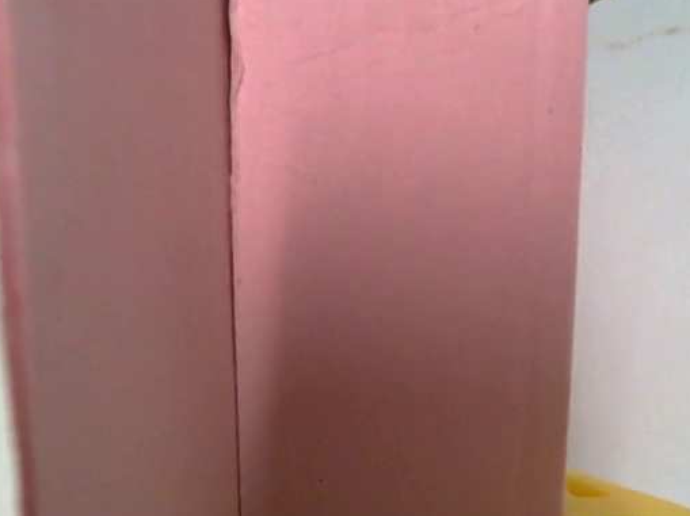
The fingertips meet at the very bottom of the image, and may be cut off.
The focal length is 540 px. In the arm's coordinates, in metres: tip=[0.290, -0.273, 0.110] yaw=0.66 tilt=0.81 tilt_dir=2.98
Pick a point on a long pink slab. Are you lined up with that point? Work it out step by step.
Long pink slab: at (410, 102)
Spot straight below the gripper: (574, 427)
Gap right in the image ≈ 0.024 m (measured parallel to the ground, though from here the point appears left of the landing spot)
Gap up in the image ≈ 0.054 m
Image right, in the arm's axes = (cos(yaw), sin(yaw)) = (cos(0.66), sin(0.66)) = (0.790, 0.613)
Image up, in the arm's axes = (-sin(yaw), cos(yaw)) = (-0.613, 0.790)
Move = gap right × image right + gap up × image up = 0.024 × (0.790, 0.613) + 0.054 × (-0.613, 0.790) = (-0.014, 0.057) m
Target = tip + move = (0.290, -0.273) + (-0.014, 0.057) = (0.276, -0.216) m
Length of the move = √((-0.014)² + 0.057²) = 0.059 m
Lined up (within 0.02 m)? 0.059 ≥ 0.02, so no
